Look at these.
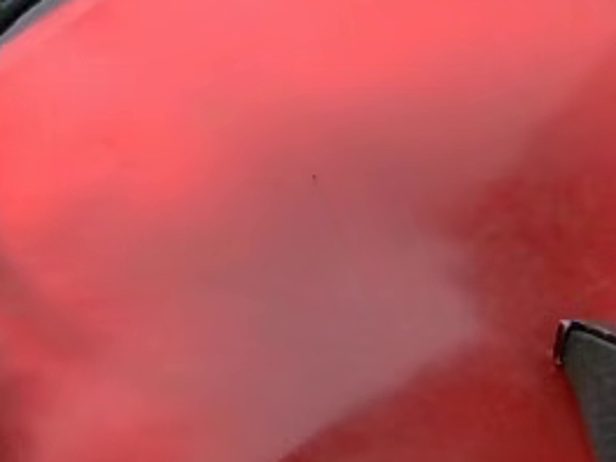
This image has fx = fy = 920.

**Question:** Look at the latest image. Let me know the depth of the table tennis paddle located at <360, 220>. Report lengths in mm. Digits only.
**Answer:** 119

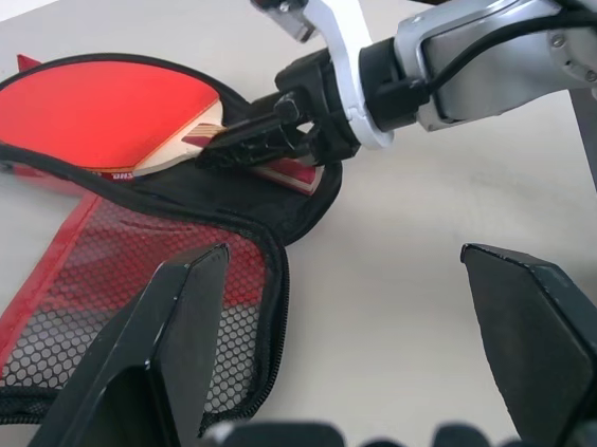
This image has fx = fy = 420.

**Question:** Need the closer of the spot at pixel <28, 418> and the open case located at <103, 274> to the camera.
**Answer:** spot at pixel <28, 418>

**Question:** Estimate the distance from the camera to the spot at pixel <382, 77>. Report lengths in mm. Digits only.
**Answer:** 204

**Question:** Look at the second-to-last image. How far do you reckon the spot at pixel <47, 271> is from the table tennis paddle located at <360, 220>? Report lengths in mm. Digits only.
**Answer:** 40

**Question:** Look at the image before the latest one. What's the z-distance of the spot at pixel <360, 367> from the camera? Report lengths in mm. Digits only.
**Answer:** 108

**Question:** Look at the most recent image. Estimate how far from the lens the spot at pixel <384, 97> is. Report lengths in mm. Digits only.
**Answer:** 205

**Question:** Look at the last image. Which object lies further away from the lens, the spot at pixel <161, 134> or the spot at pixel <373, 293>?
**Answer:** spot at pixel <161, 134>

